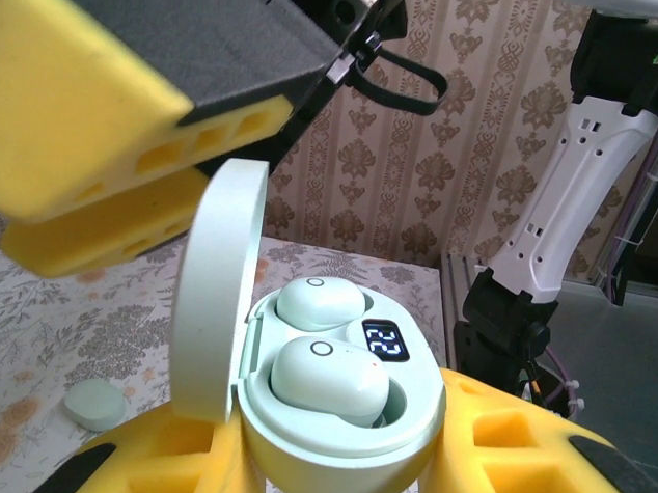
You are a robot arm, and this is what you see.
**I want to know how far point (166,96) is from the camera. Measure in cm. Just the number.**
6.6

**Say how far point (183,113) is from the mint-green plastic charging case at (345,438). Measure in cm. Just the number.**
5.8

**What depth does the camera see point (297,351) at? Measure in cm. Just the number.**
7.1

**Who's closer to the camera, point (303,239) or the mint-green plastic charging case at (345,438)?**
mint-green plastic charging case at (345,438)

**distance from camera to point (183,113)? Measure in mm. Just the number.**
67

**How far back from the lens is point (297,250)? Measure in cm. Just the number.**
73.3

